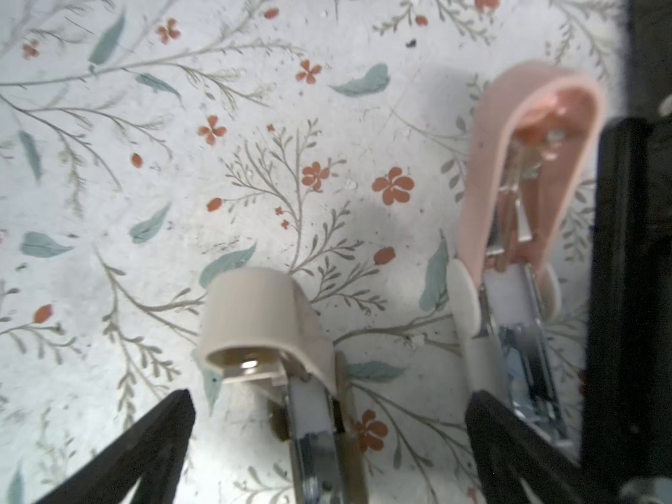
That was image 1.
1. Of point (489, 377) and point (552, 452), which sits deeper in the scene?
point (489, 377)
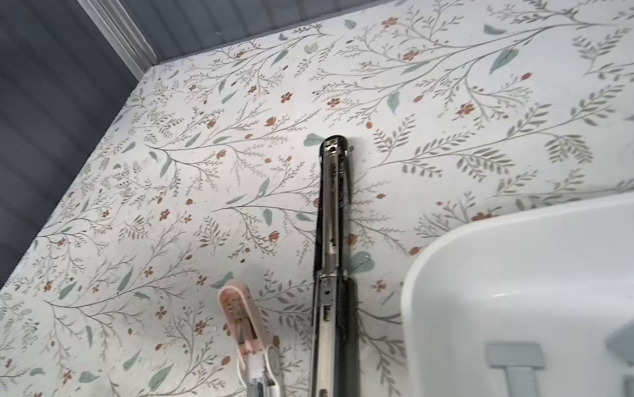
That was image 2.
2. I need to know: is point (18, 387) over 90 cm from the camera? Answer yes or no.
No.
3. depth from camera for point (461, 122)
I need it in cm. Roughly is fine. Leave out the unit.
38
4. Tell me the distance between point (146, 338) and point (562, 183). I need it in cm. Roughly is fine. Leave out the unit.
37
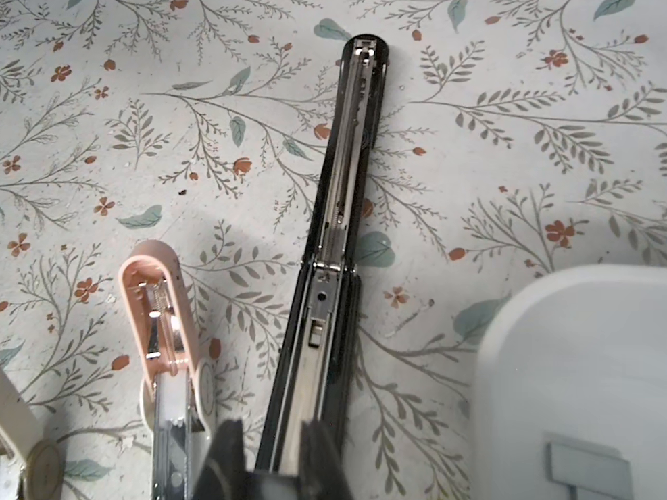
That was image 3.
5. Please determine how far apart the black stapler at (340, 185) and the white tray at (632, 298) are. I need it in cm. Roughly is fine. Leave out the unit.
12
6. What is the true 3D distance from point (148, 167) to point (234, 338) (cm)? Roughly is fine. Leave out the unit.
12
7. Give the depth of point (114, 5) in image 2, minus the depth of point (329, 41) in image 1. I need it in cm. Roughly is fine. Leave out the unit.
56
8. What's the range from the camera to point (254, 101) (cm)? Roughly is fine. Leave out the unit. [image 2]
52
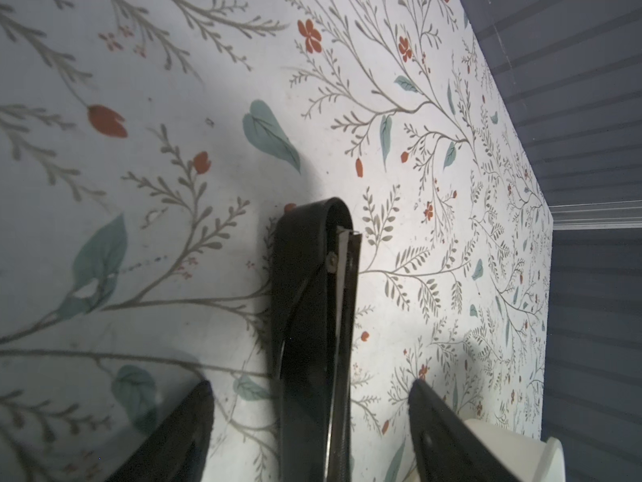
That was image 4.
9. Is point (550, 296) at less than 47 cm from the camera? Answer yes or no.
No.
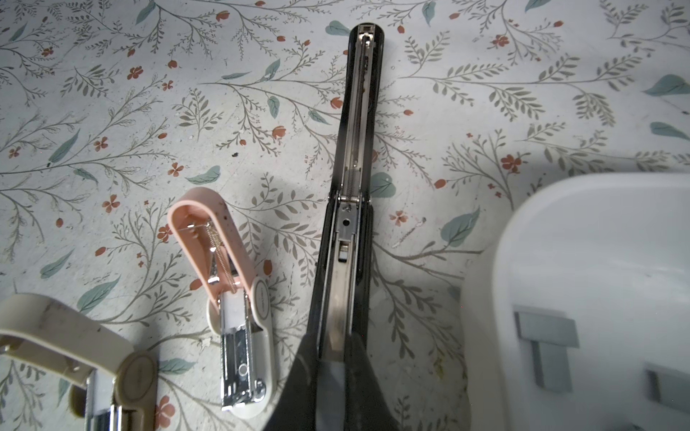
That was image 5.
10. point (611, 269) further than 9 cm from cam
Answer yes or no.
Yes.
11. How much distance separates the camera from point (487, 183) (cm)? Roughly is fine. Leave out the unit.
17
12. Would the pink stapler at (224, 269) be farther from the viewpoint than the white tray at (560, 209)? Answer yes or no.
Yes.
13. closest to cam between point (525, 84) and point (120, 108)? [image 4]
point (120, 108)
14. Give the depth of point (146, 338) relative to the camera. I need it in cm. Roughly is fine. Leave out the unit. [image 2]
34
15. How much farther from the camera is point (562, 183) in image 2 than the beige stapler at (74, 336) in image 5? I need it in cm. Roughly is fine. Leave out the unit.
20
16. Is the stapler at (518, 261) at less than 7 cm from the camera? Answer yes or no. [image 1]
No.
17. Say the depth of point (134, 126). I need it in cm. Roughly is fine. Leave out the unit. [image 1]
14
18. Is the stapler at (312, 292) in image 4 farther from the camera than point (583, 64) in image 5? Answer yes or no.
No.
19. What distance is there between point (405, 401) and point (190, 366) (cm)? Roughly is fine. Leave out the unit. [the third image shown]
10
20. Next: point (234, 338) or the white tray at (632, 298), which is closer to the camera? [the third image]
white tray at (632, 298)
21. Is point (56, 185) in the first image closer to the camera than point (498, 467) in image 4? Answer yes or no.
No.
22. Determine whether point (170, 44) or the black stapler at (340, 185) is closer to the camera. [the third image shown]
black stapler at (340, 185)
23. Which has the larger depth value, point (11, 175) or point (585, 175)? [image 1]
point (11, 175)
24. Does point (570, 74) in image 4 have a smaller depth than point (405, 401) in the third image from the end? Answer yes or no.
No.
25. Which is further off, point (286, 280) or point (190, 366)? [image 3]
point (286, 280)
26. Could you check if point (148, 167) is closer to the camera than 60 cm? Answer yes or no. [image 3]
Yes.
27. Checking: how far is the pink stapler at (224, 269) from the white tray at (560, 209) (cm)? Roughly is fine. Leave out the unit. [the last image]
16
